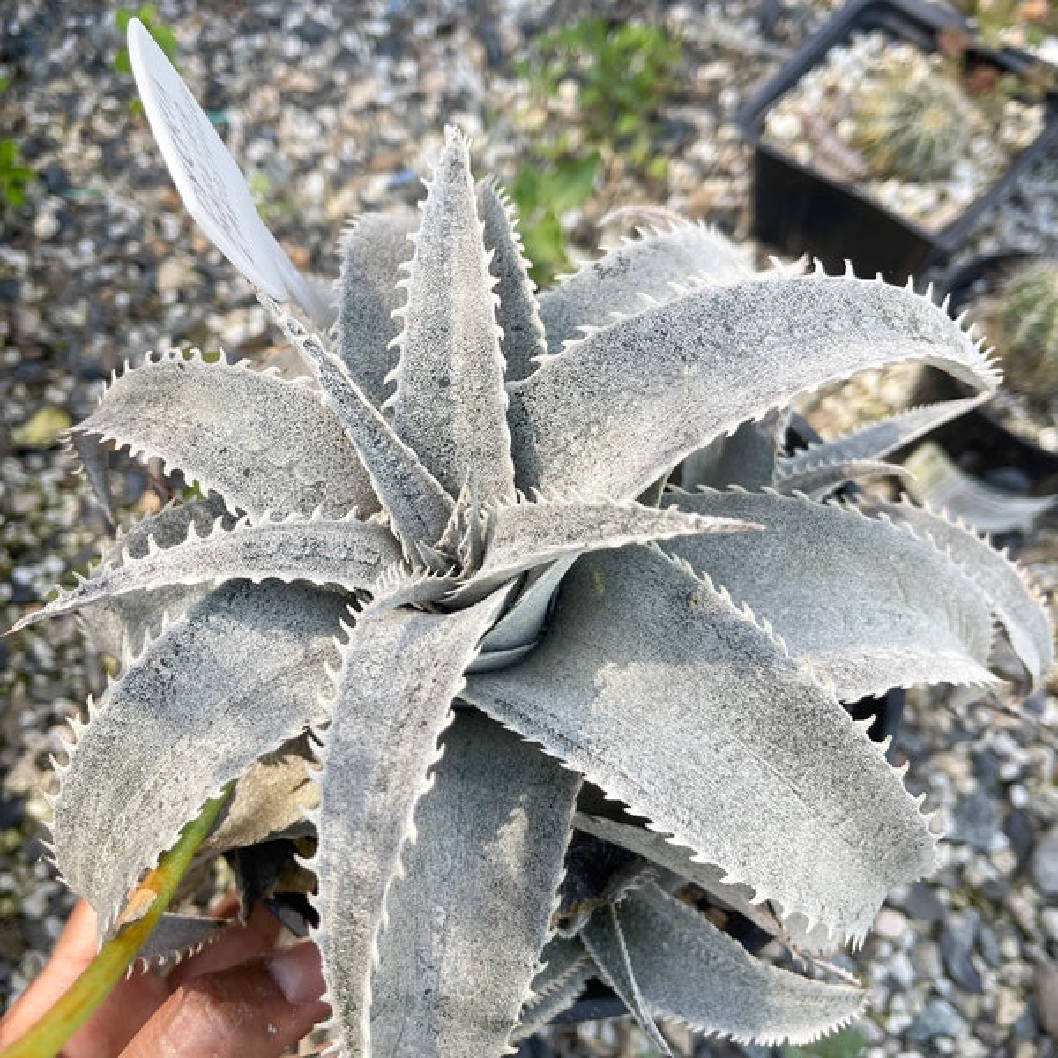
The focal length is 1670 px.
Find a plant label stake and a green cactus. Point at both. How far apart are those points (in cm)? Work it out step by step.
Plant label stake: pixel (214, 180), depth ~ 36.6 cm
Green cactus: pixel (912, 122), depth ~ 63.0 cm
Gap in the image plane ~ 22.8 cm
Depth gap = 63.0 - 36.6 = 26.4 cm
Straight-line distance = sqrt(gap in the image plane**2 + depth gap**2) = sqrt(22.8**2 + 26.4**2) = 34.9 cm
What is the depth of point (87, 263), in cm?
64.2
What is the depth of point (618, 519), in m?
0.34
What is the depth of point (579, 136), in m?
0.68
